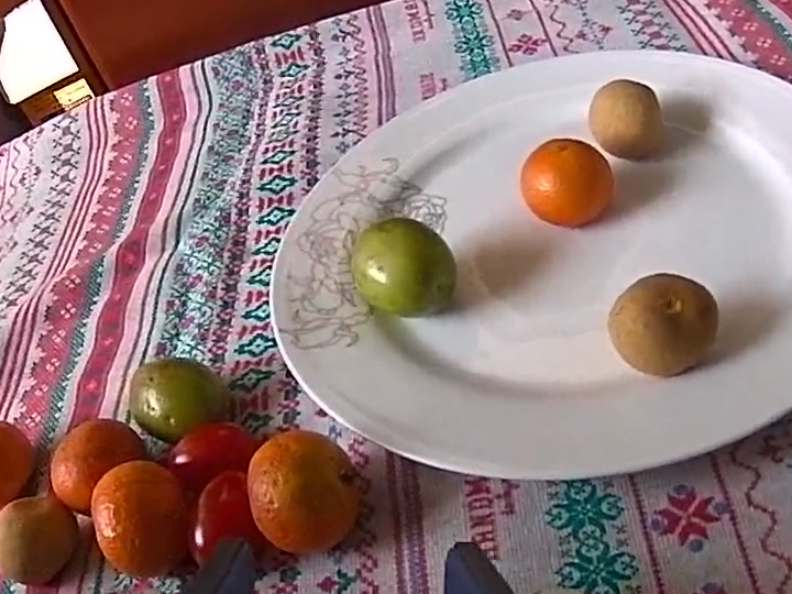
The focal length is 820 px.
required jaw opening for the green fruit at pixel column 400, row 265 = 0.031 m.
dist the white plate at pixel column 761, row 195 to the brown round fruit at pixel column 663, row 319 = 0.086 m.
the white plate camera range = 0.238 m.
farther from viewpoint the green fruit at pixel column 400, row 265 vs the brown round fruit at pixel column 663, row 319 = The green fruit.
